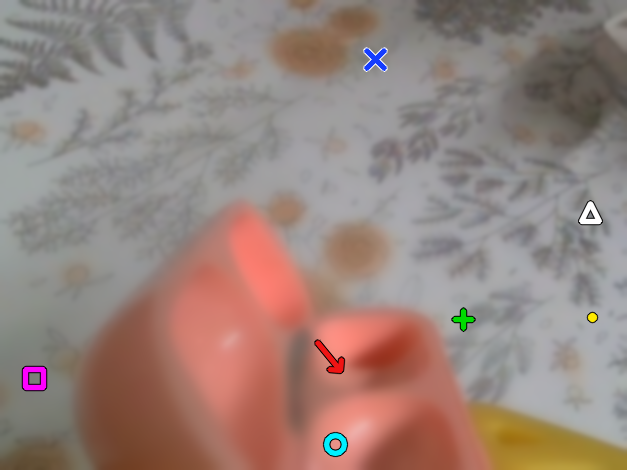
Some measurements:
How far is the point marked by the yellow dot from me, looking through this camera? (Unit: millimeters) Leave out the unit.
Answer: 268
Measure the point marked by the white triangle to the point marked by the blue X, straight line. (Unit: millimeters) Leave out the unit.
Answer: 149
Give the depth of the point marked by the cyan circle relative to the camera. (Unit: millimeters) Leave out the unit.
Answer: 74
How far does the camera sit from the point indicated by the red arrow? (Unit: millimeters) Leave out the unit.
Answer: 93
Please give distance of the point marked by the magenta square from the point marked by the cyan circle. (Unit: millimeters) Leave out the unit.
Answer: 203
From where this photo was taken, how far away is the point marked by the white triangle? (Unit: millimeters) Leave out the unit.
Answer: 304
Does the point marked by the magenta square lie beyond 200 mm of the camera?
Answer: Yep.
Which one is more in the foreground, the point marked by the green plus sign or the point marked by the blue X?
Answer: point marked by the green plus sign
